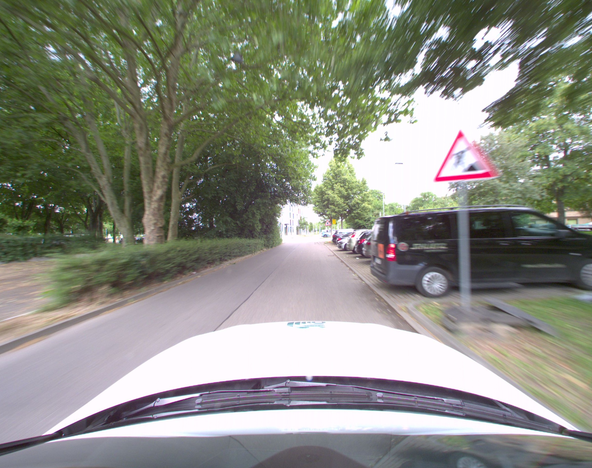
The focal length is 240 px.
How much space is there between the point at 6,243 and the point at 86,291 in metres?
13.6

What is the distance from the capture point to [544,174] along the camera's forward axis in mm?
18971

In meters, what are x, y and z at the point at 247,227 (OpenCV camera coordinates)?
(-3.52, -0.48, 17.35)

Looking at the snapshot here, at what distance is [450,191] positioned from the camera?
19458 millimetres

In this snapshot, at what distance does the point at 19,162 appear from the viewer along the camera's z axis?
13.5 metres

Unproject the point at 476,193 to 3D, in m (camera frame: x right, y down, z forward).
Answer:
(14.89, -3.32, 19.20)

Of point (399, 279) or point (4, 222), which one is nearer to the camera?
point (399, 279)

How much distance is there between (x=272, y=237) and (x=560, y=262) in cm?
1905

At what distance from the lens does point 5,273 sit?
32.6ft

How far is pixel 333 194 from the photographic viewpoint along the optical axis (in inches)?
1162

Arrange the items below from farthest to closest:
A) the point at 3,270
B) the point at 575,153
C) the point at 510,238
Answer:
the point at 575,153, the point at 3,270, the point at 510,238

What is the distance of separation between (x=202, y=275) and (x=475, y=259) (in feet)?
26.5

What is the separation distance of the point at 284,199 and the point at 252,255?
18.1 ft

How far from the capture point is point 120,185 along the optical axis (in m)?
15.1

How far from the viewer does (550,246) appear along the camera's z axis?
4832mm

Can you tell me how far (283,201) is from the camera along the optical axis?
19259 mm

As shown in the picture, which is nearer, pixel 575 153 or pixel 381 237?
pixel 381 237

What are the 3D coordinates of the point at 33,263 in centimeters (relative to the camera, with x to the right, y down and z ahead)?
(-1369, 152, 1284)

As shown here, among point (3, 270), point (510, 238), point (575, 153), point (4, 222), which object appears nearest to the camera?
point (510, 238)

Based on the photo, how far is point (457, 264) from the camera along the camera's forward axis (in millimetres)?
4995

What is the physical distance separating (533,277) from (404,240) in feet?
9.19

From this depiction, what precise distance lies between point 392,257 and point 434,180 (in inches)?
90.5

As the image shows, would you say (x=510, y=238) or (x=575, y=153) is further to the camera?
(x=575, y=153)
